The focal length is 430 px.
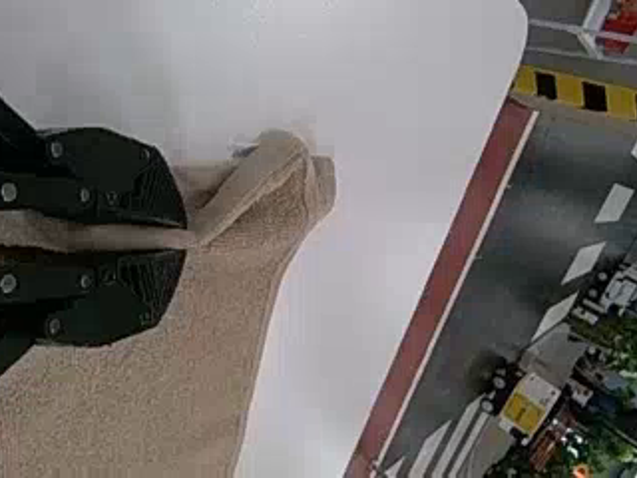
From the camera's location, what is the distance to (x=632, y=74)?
148.1 cm

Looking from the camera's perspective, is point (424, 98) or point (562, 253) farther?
point (562, 253)

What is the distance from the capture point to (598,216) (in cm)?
542.4

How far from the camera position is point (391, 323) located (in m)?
0.448

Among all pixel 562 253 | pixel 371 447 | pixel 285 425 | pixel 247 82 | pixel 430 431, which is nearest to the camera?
pixel 247 82

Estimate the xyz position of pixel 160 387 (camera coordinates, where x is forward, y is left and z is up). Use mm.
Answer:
(263, 96, -90)

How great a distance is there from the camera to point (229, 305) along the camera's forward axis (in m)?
0.277

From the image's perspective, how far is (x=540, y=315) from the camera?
18.234 feet

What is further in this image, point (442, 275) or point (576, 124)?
point (576, 124)

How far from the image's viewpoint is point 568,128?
3179mm

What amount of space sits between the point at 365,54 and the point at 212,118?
109 mm

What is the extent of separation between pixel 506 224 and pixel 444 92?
3106 mm

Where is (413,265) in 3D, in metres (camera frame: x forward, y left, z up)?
(0.427, -0.094, -0.027)

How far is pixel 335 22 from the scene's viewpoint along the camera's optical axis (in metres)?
0.243

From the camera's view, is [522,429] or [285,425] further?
[522,429]

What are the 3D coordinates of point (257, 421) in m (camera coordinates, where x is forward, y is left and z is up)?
(0.355, 0.050, -0.150)

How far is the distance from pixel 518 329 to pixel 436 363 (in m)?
2.155

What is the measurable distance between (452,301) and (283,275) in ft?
9.744

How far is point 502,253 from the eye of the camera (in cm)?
339.0

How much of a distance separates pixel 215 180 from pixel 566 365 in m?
8.159

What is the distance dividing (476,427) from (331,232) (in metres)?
6.278

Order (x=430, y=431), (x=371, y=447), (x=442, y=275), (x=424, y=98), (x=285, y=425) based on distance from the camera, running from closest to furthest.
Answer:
1. (x=424, y=98)
2. (x=285, y=425)
3. (x=442, y=275)
4. (x=371, y=447)
5. (x=430, y=431)

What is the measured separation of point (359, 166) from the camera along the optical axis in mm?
307
